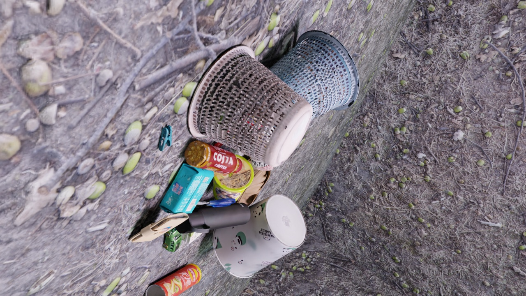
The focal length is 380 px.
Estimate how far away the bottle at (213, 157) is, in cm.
87.9
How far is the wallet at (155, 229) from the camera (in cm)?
84.6
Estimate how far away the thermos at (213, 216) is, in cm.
104.9
